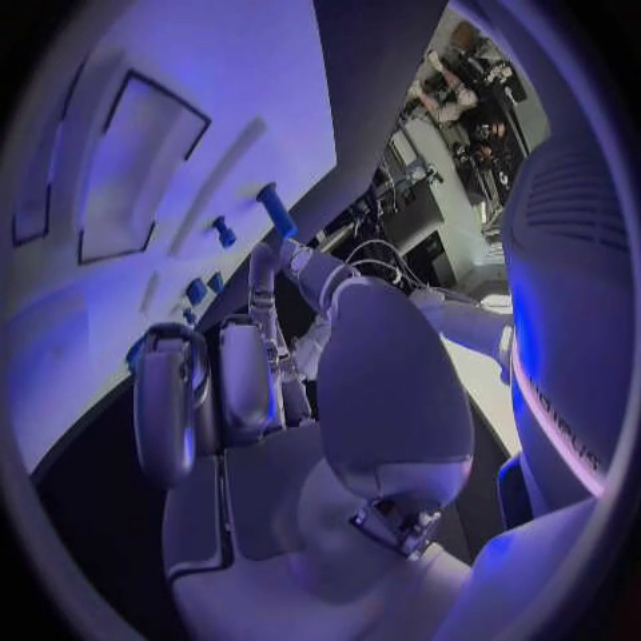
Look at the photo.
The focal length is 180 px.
### Check whether pixel (x=468, y=211) lies at a greater depth than the small blue peg at (x=275, y=210). Reply YES or NO.
YES.

### Guess how far pixel (x=306, y=225) is from the lens.
386 millimetres.

### depth from camera for pixel (x=335, y=159)
195 millimetres.

